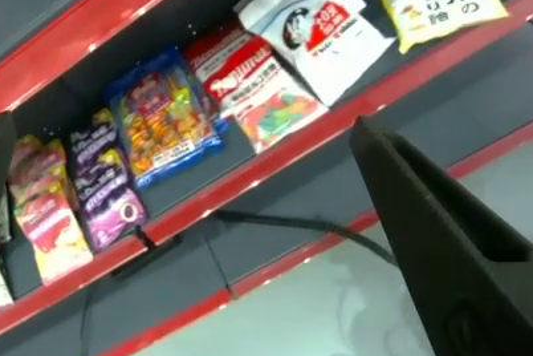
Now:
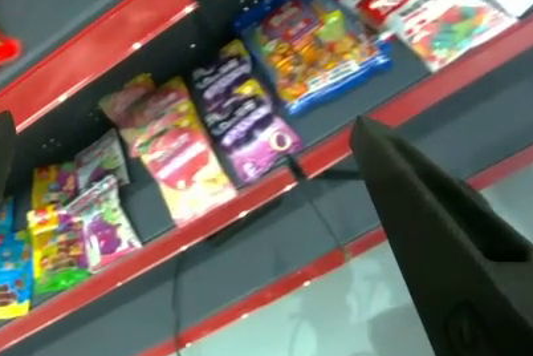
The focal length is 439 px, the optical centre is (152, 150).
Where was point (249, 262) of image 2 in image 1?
[150, 297]
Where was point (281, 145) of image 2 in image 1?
[128, 216]
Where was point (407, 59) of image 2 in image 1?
[239, 139]
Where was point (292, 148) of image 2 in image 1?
[137, 219]
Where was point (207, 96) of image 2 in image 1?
[79, 160]
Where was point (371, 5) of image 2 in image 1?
[212, 87]
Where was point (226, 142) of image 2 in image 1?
[87, 208]
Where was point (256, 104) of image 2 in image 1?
[115, 173]
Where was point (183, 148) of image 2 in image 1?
[49, 213]
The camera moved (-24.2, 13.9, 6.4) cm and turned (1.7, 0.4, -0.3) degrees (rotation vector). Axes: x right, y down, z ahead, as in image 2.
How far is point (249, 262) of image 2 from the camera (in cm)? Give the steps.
Match in image 1: (150, 297)
Lens distortion: small
Without the rotation = (150, 297) rotated by (-1.7, -0.4, 0.3) degrees = (146, 312)
Shift in x = 146 − 249 = -103 px
Pixels from centre = 146 − 152 = -6 px
Depth = (focal length × move right − pixels from centre × move ahead) ÷ shift = (439 × (-24.2) − (-6) × 6.4) ÷ (-103) = (-10623.8 − (-38.4)) ÷ (-103) = -10585.4 ÷ (-103) = 102.8 cm
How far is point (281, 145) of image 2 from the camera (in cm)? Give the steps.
Match in image 1: (128, 216)
Lens distortion: small
Without the rotation = (128, 216) rotated by (-1.7, -0.4, 0.3) degrees = (124, 229)
Shift in x = 124 − 281 = -157 px
Pixels from centre = 124 − 152 = -28 px
Depth = (focal length × move right − pixels from centre × move ahead) ÷ shift = (439 × (-24.2) − (-28) × 6.4) ÷ (-157) = (-10623.8 − (-179.2)) ÷ (-157) = -10444.6 ÷ (-157) = 66.5 cm
